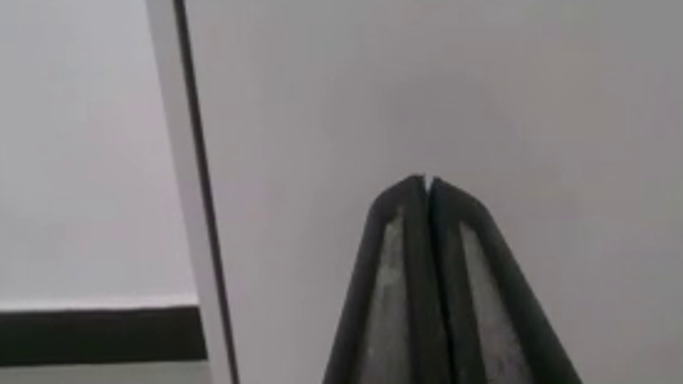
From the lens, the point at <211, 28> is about 295 millimeters away.
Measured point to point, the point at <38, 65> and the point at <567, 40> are 458 millimeters apart.
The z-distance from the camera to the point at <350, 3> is 294 millimeters.
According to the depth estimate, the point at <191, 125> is 317 millimeters from the camera.
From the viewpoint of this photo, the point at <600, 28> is 308 millimeters away.
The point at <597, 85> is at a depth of 323 millimeters.
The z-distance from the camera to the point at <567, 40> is 310 millimeters.
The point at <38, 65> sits 638 millimeters from the camera.
